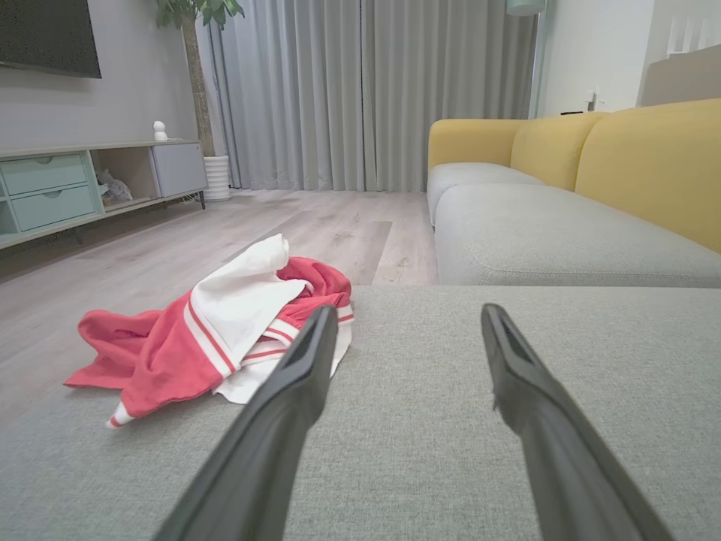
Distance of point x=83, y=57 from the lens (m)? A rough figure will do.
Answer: 2.2 m.
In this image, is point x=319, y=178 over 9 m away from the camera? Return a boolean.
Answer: False
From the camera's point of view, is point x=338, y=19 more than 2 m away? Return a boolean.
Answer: True
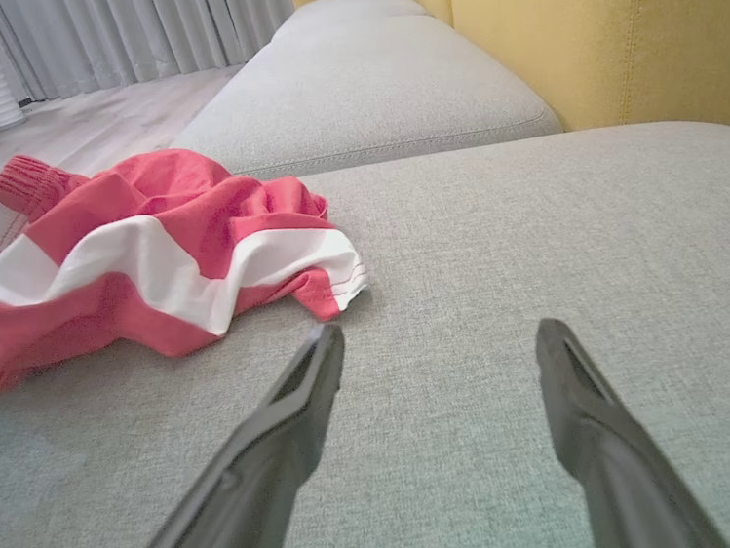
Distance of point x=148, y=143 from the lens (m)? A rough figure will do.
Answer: 2.1 m.
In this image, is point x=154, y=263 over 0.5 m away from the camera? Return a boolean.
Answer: False
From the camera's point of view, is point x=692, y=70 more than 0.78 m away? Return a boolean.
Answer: False
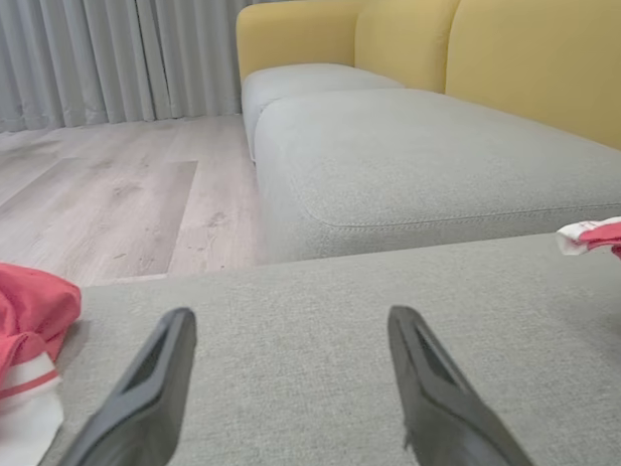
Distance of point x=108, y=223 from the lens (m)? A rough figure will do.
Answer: 1.6 m.
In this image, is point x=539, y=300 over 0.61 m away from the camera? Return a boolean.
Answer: False
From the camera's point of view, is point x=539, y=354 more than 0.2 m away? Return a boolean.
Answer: True
